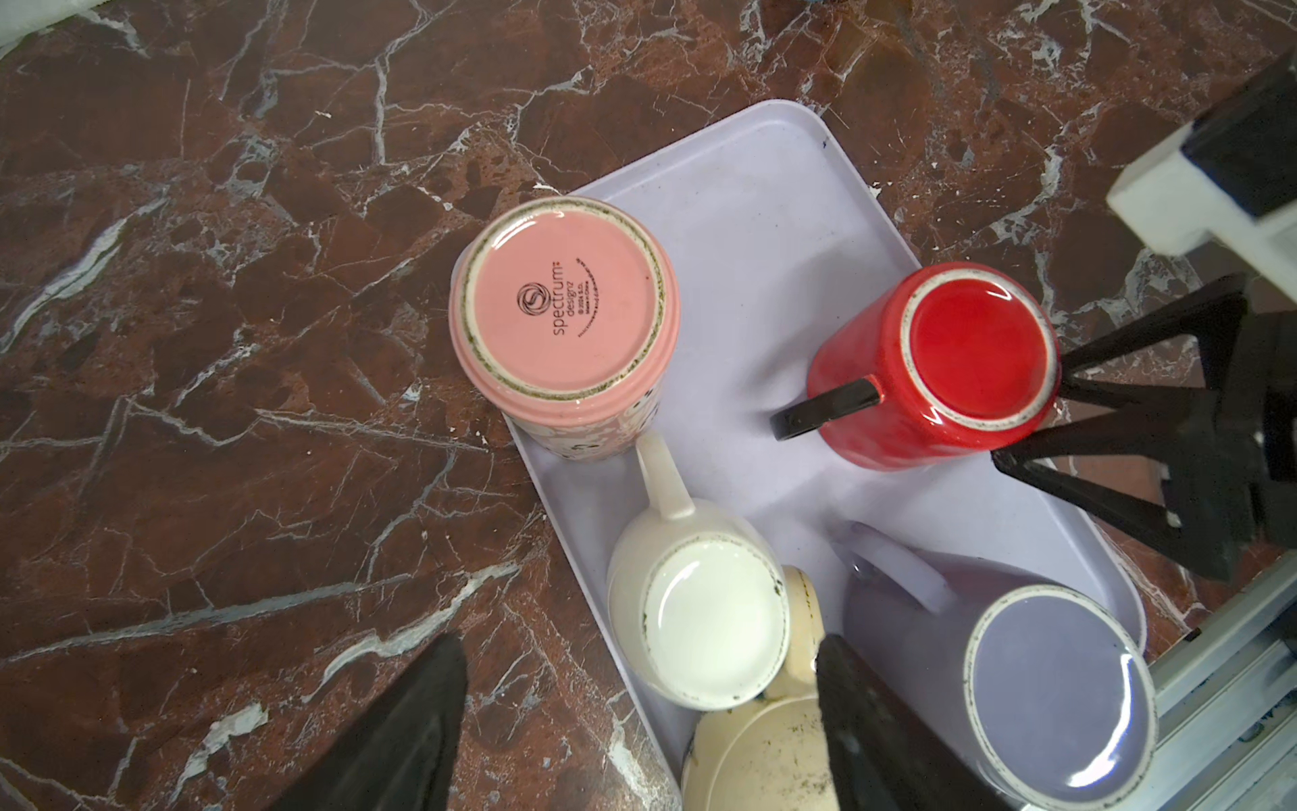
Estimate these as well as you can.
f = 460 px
<question>Assuming the axes x forward, y left, z up, what is the location of the handle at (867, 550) in cm relative to the camera?</question>
<answer>21.2, -10.3, -6.4</answer>
